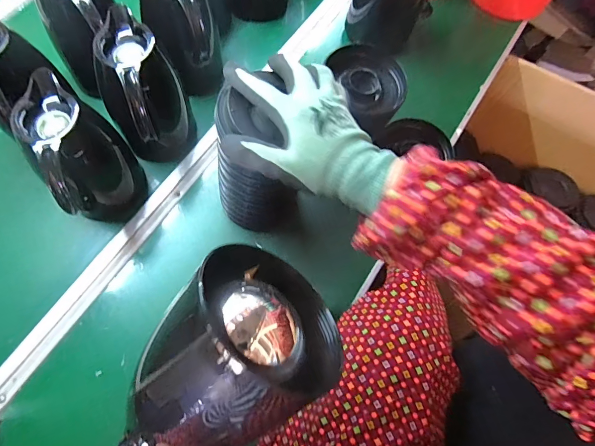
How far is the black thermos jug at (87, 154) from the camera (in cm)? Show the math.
Endpoints: (30, 77), (129, 219)
Real span: about 24.8 cm
Apparent span = sqrt((129 - 30)^2 + (219 - 77)^2) = 173 px
Focal length: about 360 px
Distance from the camera = focal length * real span / apparent span = 360 * 24.8 / 173 = 51.6 cm
